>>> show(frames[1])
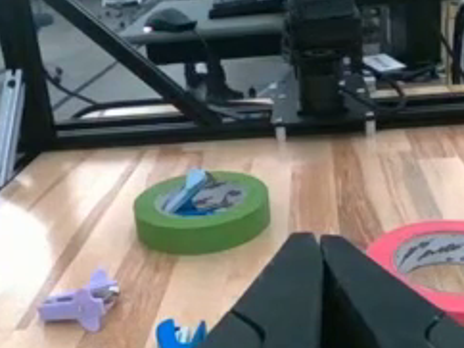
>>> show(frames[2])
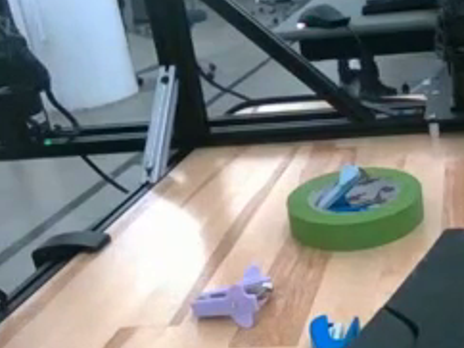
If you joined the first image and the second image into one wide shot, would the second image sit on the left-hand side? yes
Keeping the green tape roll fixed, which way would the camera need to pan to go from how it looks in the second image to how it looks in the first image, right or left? right
